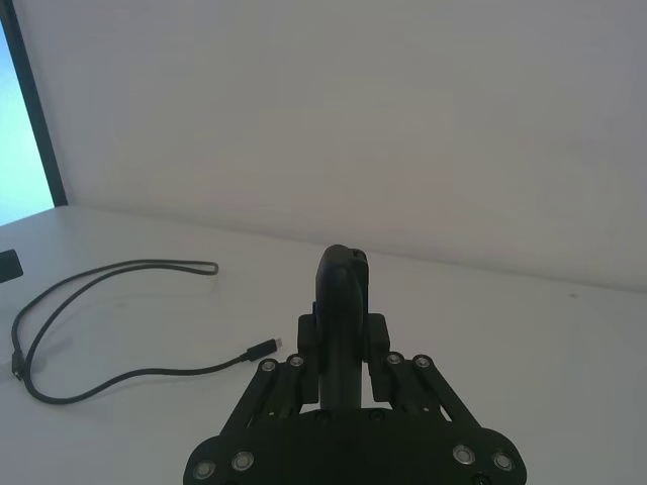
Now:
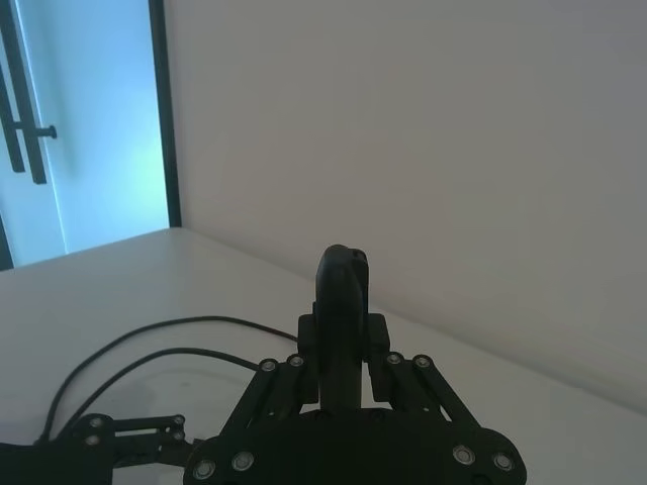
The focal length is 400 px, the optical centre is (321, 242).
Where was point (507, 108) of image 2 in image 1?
[330, 73]
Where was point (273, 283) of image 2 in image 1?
[172, 232]
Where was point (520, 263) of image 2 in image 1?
[354, 183]
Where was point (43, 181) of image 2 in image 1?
out of view
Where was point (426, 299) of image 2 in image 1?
[296, 223]
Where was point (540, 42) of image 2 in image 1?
[343, 25]
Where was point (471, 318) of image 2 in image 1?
[330, 230]
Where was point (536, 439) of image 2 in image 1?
[370, 285]
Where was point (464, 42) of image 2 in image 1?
[293, 25]
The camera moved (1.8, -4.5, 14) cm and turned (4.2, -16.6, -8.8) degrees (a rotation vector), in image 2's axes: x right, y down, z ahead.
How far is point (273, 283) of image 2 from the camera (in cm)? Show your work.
In image 1: (172, 232)
Lens distortion: small
Corrected for the turn = (172, 232) rotated by (-4.2, 16.6, 8.8) degrees = (295, 248)
Disparity in y = 248 - 283 = -35 px
Pixels from centre = 248 - 242 = 6 px
Depth = (focal length * move down - pixels from centre * move ahead) / disparity = (400 * (-4.5) - 6 * 14) / (-35) = (-1800 - 84) / (-35) = -1884 / (-35) = 53.8 cm
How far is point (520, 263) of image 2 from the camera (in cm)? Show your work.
In image 1: (354, 183)
Lens distortion: small
Corrected for the turn = (354, 183) rotated by (-4.2, 16.6, 8.8) degrees = (483, 225)
Disparity in y = 225 - 263 = -38 px
Pixels from centre = 225 - 242 = -17 px
Depth = (focal length * move down - pixels from centre * move ahead) / disparity = (400 * (-4.5) - (-17) * 14) / (-38) = (-1800 - (-238)) / (-38) = -1562 / (-38) = 41.1 cm
